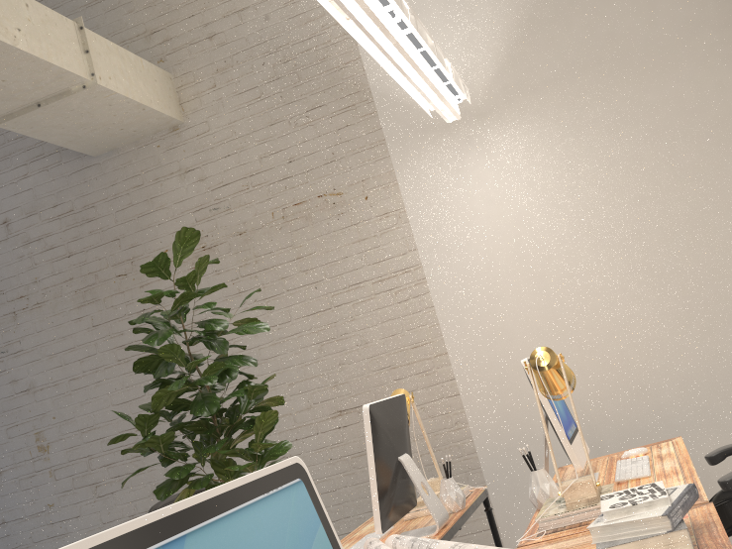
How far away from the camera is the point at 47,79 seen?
156 inches

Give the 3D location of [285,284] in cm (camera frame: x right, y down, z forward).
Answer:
(-43, 5, 472)

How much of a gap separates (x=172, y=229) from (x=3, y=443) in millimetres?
1611

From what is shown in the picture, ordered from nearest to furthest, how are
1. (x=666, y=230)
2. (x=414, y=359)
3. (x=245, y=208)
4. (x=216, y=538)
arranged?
(x=216, y=538)
(x=666, y=230)
(x=414, y=359)
(x=245, y=208)

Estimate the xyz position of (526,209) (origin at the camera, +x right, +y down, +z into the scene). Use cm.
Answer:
(80, -32, 436)

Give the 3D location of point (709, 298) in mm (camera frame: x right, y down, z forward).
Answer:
(1621, 115, 4087)

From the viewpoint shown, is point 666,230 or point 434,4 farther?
point 434,4

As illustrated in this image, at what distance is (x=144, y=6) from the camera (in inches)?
200

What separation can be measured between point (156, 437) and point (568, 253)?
262 cm

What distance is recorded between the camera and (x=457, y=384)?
4.42m

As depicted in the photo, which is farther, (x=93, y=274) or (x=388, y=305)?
(x=93, y=274)

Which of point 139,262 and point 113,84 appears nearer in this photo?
point 113,84

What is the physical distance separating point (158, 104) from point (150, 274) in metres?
2.60

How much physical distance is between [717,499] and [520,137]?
1.98 m

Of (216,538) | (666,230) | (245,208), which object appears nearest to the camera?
(216,538)

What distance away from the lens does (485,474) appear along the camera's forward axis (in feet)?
14.3

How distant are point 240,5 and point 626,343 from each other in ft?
9.07

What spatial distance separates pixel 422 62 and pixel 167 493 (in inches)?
78.2

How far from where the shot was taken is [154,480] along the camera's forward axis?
489 centimetres

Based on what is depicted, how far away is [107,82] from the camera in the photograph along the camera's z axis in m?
4.25

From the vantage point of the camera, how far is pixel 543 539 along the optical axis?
241cm

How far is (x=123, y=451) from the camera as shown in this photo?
2.27m

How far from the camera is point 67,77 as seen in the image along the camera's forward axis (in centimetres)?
401
